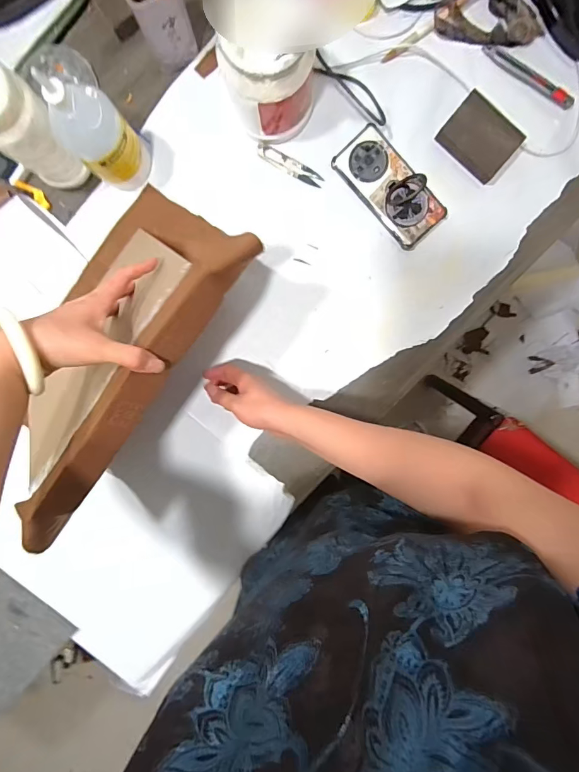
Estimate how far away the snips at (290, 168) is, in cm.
59.6
